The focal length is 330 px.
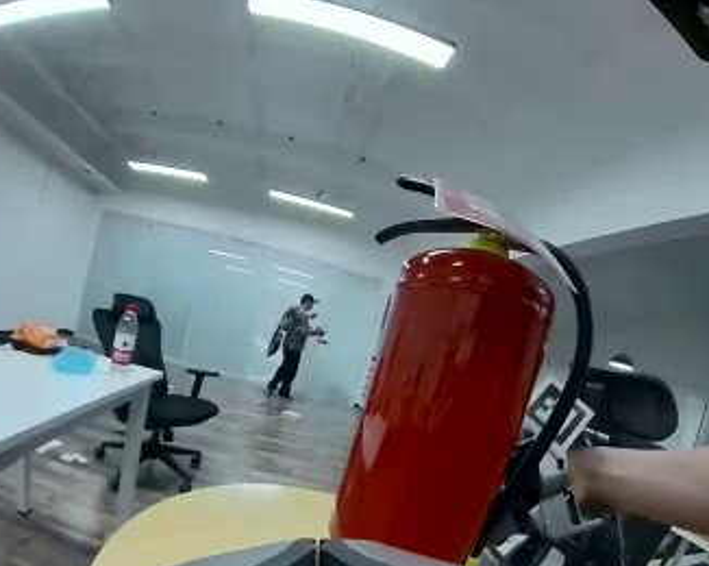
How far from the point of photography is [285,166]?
17.981 feet

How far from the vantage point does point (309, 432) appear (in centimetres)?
331.3

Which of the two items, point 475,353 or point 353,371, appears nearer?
point 475,353

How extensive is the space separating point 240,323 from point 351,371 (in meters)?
2.133

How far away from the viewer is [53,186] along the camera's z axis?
4.033 m

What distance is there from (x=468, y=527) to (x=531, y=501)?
121 mm

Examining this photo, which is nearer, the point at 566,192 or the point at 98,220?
the point at 566,192

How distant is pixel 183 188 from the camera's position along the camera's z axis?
569.9cm

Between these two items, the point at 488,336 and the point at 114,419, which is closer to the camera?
the point at 488,336

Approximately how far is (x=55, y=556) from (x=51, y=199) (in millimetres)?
5449

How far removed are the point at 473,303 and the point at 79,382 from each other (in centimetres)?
98.3

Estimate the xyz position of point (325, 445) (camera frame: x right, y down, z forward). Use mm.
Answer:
(-279, 1627, 3031)

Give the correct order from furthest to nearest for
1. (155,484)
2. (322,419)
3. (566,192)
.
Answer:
1. (322,419)
2. (566,192)
3. (155,484)

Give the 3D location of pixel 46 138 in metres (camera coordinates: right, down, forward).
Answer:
(-3.895, -2.233, 3.350)

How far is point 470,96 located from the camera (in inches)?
130.90

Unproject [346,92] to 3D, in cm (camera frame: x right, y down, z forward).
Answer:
(-5.1, -222.1, 380.2)

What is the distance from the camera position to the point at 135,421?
95.6cm

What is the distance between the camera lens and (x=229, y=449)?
88.02 inches

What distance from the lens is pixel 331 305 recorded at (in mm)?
5840

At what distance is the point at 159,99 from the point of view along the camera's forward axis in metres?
4.195

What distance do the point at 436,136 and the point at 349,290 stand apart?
9.495 ft

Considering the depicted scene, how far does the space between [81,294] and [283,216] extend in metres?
4.004

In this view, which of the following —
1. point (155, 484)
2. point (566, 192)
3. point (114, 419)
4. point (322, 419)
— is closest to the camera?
point (155, 484)
